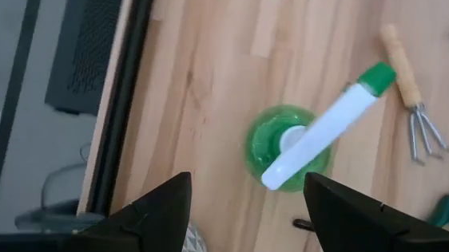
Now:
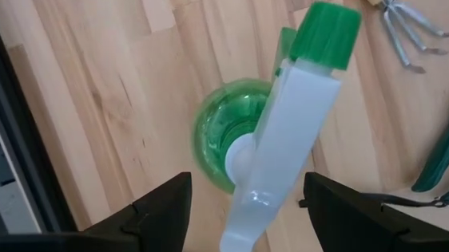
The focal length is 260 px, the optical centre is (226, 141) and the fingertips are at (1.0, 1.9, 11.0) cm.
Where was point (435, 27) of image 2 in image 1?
[442, 141]
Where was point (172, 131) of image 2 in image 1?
[229, 123]
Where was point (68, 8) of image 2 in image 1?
[204, 15]
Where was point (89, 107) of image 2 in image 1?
[181, 79]
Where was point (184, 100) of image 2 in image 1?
[249, 106]
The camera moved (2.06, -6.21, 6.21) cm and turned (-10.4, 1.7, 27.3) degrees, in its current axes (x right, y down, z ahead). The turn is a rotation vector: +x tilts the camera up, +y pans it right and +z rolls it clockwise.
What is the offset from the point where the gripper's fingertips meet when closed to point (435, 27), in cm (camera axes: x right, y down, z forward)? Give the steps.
Match in image 1: (442, 141)
Lens distortion: small
With the camera's turn undone = (442, 141) rotated by (10.4, -1.7, -27.3) degrees = (405, -6)
Disparity in y = -6 - 27 = -33 px
Pixels from centre = -6 - 141 = -147 px
Depth = (focal length * move down - pixels from centre * move ahead) / disparity = (260 * (-6.21) - (-147) * 6.21) / (-33) = (-1614.6 - (-912.87)) / (-33) = -701.73 / (-33) = 21.3 cm
Right of the camera: about 17.4 cm
Down from the camera: about -9.5 cm
From the fingertips = (right, down, depth) - fingertips = (17.4, -9.5, 21.3) - (1.0, 1.9, 11.0) = (16.4, -11.4, 10.3) cm
Would the fingertips close on that exact spot? no
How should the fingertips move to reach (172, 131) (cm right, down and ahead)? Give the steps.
Match in image 1: (229, 123)
Lens distortion: small
With the camera's turn undone = (229, 123) rotated by (10.4, -1.7, -27.3) degrees = (201, 79)
Disparity in y = 79 - 131 = -52 px
Pixels from centre = 79 - 141 = -62 px
Depth = (focal length * move down - pixels from centre * move ahead) / disparity = (260 * (-6.21) - (-62) * 6.21) / (-52) = (-1614.6 - (-385.02)) / (-52) = -1229.58 / (-52) = 23.6 cm
Right of the camera = (x - centre x) * depth / focal length = (172 - 226) * 23.6 / 260 = -4.9 cm
Down from the camera = (y - centre y) * depth / focal length = (131 - 141) * 23.6 / 260 = -0.9 cm
From the fingertips = (right, down, depth) - fingertips = (-4.9, -0.9, 23.6) - (1.0, 1.9, 11.0) = (-5.9, -2.8, 12.6) cm
Would the fingertips close on that exact spot? no
